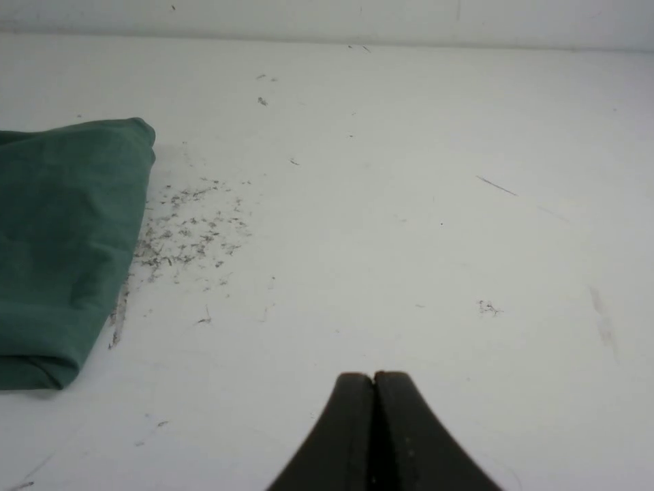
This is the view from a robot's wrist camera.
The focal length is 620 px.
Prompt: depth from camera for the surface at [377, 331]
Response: The surface at [377, 331] sits about 34.0 centimeters away.

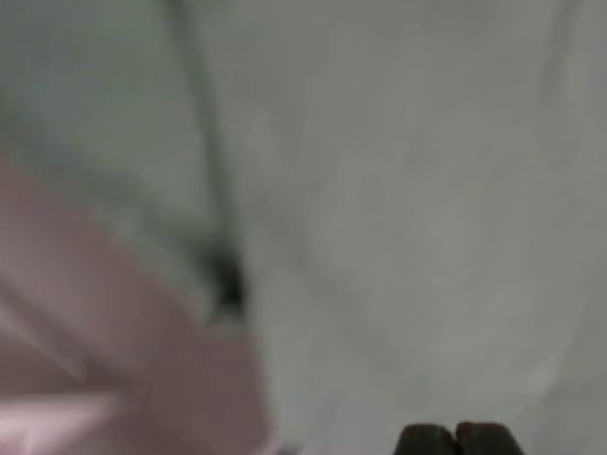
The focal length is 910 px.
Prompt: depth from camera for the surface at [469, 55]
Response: The surface at [469, 55] sits about 26.6 centimeters away.

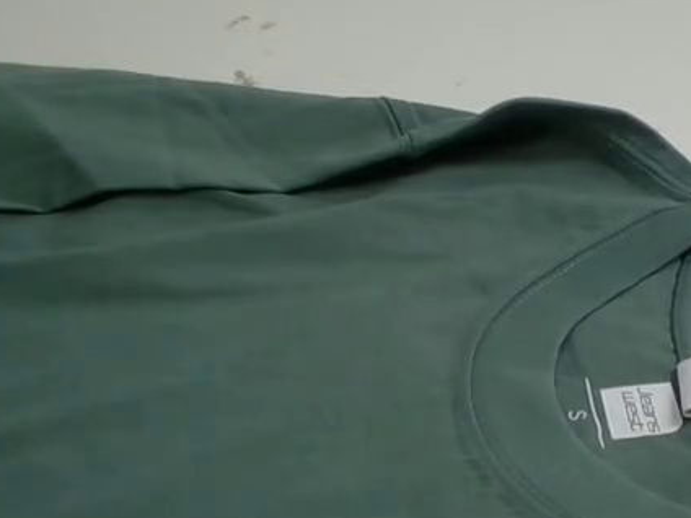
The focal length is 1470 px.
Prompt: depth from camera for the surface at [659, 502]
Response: The surface at [659, 502] sits about 35.7 centimeters away.

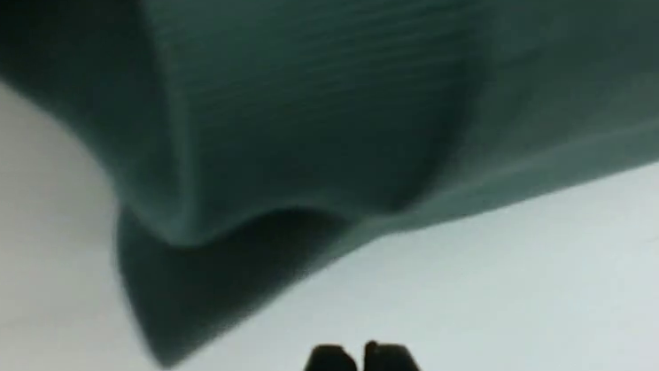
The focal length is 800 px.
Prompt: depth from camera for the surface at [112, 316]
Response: The surface at [112, 316] sits about 15.6 centimeters away.

